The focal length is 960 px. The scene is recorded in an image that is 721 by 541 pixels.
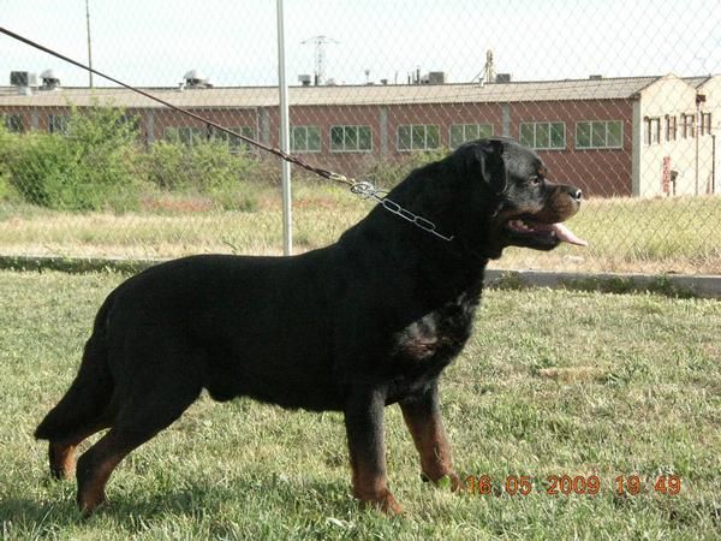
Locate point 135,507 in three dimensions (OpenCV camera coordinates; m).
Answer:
(-0.85, 0.89, 3.63)

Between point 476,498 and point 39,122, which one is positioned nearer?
point 476,498

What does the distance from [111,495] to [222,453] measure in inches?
27.0

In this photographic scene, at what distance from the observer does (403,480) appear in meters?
3.87

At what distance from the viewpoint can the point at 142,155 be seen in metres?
11.4

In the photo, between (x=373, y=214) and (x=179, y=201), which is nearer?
(x=373, y=214)

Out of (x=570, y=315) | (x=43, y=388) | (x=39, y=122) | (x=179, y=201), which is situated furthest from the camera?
(x=39, y=122)

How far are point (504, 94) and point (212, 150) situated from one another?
3.45 meters

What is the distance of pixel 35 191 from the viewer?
491 inches

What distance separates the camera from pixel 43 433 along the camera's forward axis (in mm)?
3857

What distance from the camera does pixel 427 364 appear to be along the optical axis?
353 cm

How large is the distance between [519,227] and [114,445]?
1710 mm

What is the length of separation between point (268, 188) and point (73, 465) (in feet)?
23.0

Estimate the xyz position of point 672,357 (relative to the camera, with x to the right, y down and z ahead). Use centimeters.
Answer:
(184, 51, 570)

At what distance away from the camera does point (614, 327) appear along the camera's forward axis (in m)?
6.64

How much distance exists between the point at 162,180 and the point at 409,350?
8.37 m

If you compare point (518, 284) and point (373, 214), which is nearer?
point (373, 214)

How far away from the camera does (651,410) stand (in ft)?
15.4

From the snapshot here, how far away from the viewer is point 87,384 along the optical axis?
12.5 ft

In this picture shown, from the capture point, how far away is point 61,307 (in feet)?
26.6

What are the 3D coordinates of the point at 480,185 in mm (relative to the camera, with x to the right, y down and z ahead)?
(447, -316, 3604)

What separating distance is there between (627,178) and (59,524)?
401 inches

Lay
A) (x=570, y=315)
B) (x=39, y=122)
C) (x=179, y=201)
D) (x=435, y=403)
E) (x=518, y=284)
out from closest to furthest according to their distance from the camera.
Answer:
1. (x=435, y=403)
2. (x=570, y=315)
3. (x=518, y=284)
4. (x=179, y=201)
5. (x=39, y=122)
